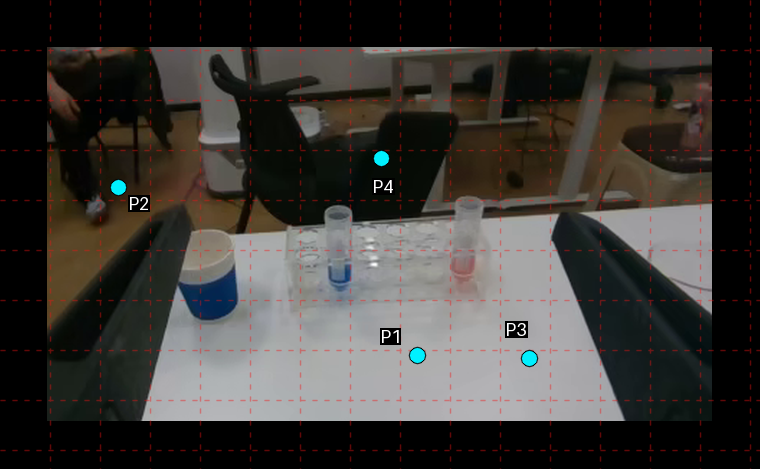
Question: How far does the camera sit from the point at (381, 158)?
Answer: Roughly 109.1 cm from the viewpoint.

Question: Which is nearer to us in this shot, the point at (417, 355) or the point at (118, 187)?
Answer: The nearer one is the point at (417, 355).

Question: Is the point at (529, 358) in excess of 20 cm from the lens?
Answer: Yes.

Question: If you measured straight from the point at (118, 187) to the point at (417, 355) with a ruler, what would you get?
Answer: Around 230.6 cm, point to point.

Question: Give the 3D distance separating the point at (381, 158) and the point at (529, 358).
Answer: approx 68.3 cm

